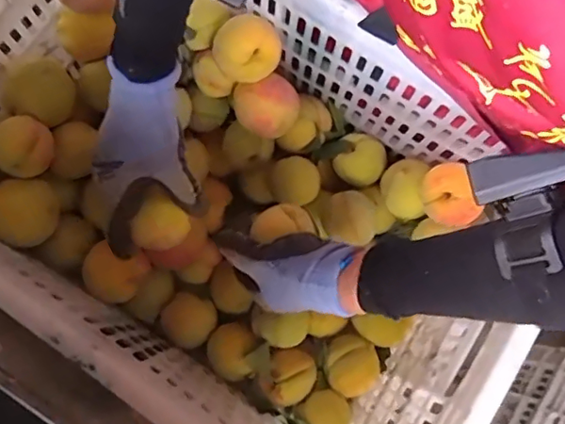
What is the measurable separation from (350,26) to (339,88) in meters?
0.12

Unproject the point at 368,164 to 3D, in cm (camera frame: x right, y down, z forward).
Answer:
(9.4, -5.4, 61.5)

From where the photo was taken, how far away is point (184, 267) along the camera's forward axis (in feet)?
1.99

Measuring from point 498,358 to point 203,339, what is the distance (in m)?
0.32

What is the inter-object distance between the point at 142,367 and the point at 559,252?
0.30 meters

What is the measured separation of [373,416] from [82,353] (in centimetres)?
31.3

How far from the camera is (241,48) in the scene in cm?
49.9

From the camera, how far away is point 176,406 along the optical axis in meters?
0.41

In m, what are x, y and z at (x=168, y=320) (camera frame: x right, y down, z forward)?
(-0.128, 0.119, 0.607)

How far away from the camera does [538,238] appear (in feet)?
1.11

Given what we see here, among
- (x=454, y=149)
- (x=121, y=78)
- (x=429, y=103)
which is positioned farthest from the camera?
(x=454, y=149)

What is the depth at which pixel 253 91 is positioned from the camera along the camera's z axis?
1.758 feet

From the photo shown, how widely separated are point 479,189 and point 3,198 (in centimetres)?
41.2

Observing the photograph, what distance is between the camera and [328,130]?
613 millimetres

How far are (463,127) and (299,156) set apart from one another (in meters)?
0.19

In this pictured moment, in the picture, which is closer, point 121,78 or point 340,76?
point 121,78

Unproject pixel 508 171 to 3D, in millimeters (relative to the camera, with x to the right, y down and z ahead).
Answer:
(145, -26, 361)

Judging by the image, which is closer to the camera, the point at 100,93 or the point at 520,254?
the point at 520,254

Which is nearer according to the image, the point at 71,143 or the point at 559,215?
the point at 559,215

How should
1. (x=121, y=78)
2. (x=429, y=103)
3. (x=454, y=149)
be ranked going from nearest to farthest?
(x=121, y=78), (x=429, y=103), (x=454, y=149)

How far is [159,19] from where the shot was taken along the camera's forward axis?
0.41 metres

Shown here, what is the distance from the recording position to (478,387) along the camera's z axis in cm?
40.0

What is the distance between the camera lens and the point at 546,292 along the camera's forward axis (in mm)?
333
